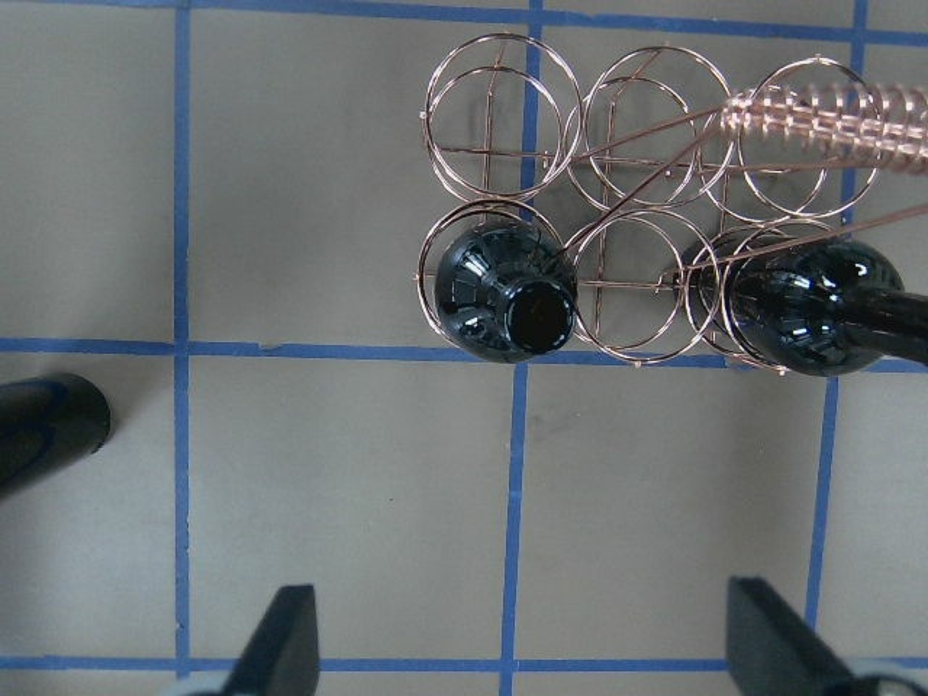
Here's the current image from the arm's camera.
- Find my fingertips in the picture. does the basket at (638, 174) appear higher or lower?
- higher
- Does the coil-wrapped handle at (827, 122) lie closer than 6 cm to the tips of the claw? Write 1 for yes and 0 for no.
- 0
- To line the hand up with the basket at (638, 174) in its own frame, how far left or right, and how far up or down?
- right 11.0 cm and up 15.2 cm
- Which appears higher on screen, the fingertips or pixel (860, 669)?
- the fingertips
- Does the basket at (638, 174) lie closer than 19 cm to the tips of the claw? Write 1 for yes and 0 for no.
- 0
